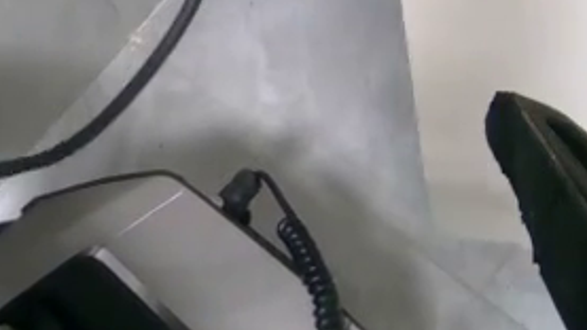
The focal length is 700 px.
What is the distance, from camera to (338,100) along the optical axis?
2.726 feet

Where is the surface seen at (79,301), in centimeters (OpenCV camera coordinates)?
(-18.5, 11.9, 58.7)

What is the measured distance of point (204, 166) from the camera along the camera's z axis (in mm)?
830

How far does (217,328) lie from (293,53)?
38.4 centimetres

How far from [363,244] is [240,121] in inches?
8.12

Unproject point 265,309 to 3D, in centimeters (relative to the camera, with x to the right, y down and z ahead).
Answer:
(-2.6, 12.5, 61.4)

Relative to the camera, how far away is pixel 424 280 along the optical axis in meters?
0.747

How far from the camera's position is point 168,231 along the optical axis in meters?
0.626

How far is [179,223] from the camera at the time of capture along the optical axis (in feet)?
2.068

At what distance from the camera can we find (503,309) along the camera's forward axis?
0.719 metres

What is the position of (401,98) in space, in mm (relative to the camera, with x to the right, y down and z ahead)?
(119, -77, 820)

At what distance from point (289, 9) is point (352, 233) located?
0.983ft

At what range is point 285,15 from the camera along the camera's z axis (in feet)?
2.892

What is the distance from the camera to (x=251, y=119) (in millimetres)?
842

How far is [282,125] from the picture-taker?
0.832 m
